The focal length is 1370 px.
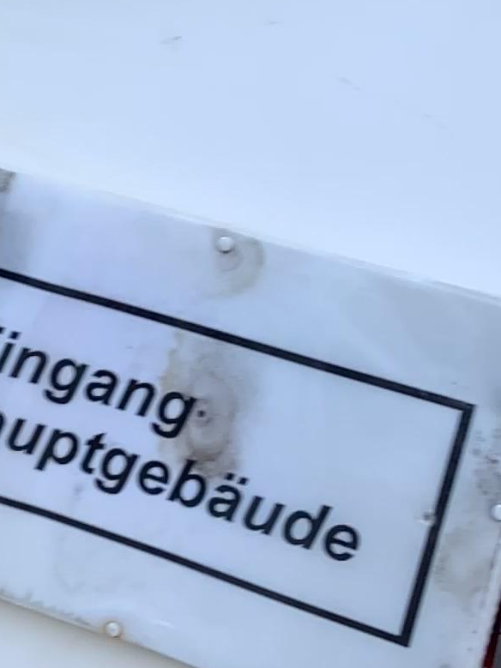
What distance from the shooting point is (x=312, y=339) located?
0.91 meters

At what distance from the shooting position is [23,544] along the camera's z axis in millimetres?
970

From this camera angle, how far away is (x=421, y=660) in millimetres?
935

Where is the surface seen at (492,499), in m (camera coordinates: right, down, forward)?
(0.16, 0.11, 0.92)

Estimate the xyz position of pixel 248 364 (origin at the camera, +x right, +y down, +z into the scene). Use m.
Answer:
(0.00, 0.02, 0.93)

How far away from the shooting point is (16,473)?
961 mm

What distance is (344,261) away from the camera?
91 centimetres

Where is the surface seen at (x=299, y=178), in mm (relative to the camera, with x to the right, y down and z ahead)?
(34, -108, 950)

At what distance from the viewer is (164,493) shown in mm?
951

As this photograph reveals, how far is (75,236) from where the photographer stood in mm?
937

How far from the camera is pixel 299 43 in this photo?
0.94 m

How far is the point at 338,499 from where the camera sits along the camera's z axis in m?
0.92
